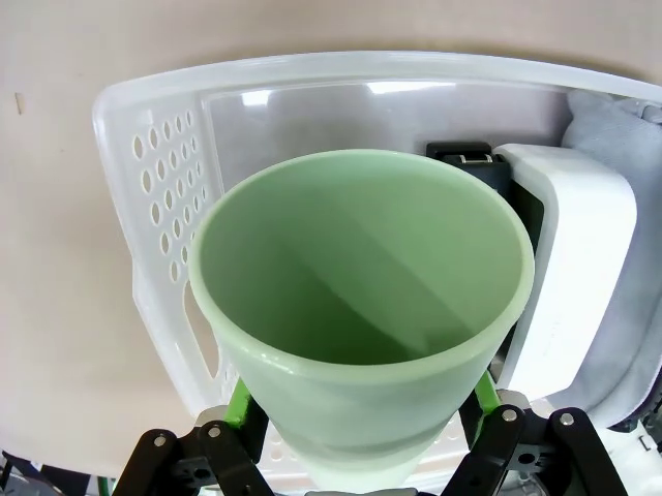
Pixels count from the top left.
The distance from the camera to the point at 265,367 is 2.8 inches.
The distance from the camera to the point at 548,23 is 5.7 inches.
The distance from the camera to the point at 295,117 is 6.5 inches.
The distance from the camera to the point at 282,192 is 4.5 inches.
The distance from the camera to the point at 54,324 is 8.6 inches.
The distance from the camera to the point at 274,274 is 4.8 inches.
